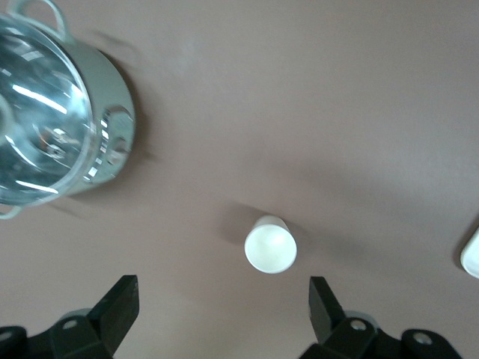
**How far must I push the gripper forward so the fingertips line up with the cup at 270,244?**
28.3 centimeters

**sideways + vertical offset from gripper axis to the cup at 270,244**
5.4 centimeters right / 6.0 centimeters down

